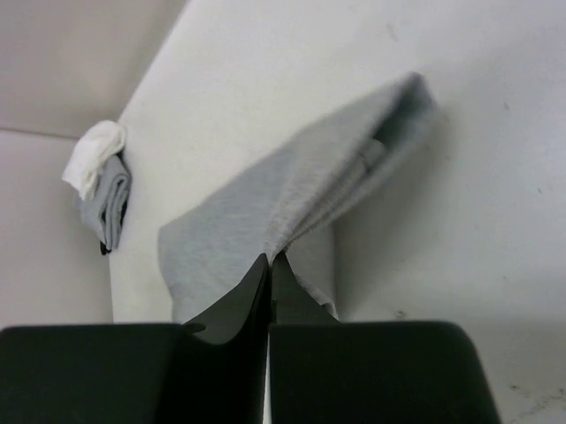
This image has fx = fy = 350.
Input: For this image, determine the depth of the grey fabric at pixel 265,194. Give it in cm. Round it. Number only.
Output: 32
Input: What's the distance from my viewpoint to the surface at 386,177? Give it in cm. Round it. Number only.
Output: 21
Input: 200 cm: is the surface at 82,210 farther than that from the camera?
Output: nope
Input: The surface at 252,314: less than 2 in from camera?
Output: nope
